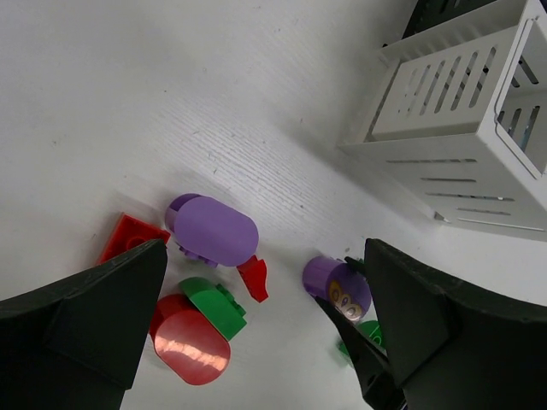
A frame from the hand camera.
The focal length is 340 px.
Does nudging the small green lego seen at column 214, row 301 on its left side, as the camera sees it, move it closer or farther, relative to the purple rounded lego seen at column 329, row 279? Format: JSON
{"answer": "closer"}
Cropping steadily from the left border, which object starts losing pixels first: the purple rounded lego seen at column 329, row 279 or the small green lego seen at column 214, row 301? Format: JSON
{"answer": "the small green lego"}
